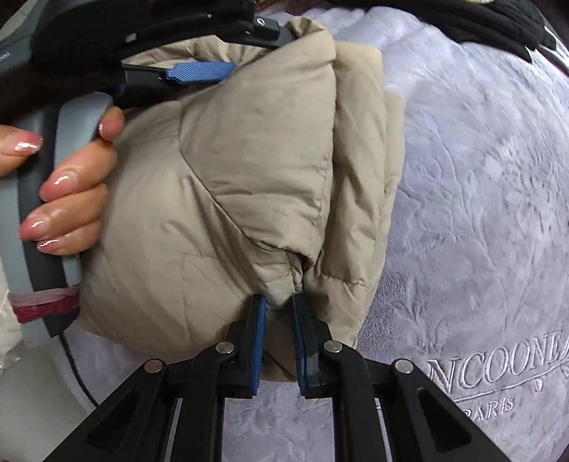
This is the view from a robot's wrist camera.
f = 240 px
If I'm looking through this camera, how far away is the point at (124, 259)?
A: 2.1 inches
B: 4.2 inches
B
Report the point-to-point distance between the point at (456, 359) and the point at (299, 170).
A: 6.3 inches
B: 8.8 inches
C: 12.4 inches
A
Give the depth of the point at (164, 298) relative to the camera.
A: 6.1 inches
B: 4.2 inches
B
Please tell me whether the point at (244, 355) or the point at (261, 278) is farther from the camera.
A: the point at (261, 278)
B: the point at (244, 355)
A
please estimate depth for the point at (456, 359)
A: 4.3 inches
B: 7.8 inches
A
So how far away from us is the point at (299, 170) in this picture?
A: 4.2 inches
B: 1.0 inches
C: 0.5 inches
D: 2.1 inches
A
Find the real distance, not the image one, between the point at (244, 355) and the point at (124, 259).
A: 7.3 inches
B: 0.8 inches
C: 1.6 inches
D: 3.4 inches
D
